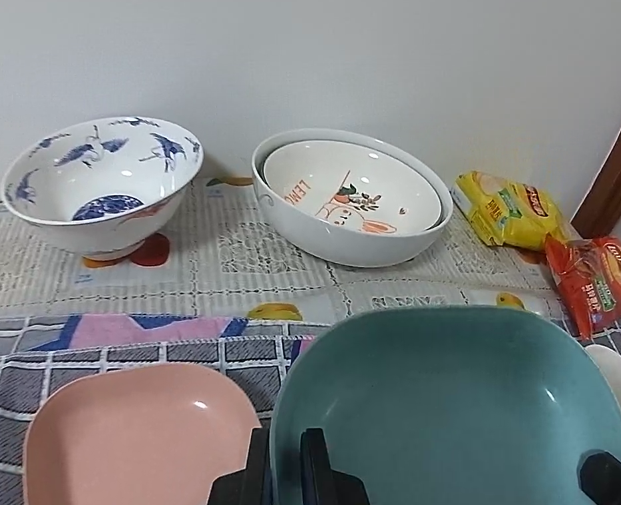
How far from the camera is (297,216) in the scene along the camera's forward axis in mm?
325

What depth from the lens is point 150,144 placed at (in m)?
0.39

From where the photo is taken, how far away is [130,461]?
205 millimetres

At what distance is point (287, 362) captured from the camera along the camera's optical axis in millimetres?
286

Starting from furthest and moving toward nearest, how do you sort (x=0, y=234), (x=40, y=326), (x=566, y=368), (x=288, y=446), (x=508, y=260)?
(x=508, y=260)
(x=0, y=234)
(x=40, y=326)
(x=566, y=368)
(x=288, y=446)

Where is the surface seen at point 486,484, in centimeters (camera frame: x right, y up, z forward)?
(6.9, -8.4, 12.7)

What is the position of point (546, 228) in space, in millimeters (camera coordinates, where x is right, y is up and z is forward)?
(307, 46, 475)

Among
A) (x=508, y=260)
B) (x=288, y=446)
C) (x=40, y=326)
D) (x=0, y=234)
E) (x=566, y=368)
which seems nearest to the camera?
(x=288, y=446)

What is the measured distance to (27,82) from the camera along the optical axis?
1.072ft

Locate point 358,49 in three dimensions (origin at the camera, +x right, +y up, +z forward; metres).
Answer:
(0.054, 0.227, 0.413)

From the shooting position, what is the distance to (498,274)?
0.44 meters

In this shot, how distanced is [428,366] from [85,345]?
23.2 cm

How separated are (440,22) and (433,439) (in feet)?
1.46

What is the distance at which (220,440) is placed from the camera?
223 millimetres

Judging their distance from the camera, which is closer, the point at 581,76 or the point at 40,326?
the point at 40,326

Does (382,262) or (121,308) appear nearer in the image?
(121,308)

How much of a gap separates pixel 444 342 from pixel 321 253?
208 mm

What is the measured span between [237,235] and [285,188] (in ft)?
0.25

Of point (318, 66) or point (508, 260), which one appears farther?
point (508, 260)

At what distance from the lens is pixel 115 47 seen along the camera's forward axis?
342 mm

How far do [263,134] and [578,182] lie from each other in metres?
0.56

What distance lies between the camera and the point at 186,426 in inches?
8.94

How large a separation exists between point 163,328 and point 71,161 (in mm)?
220
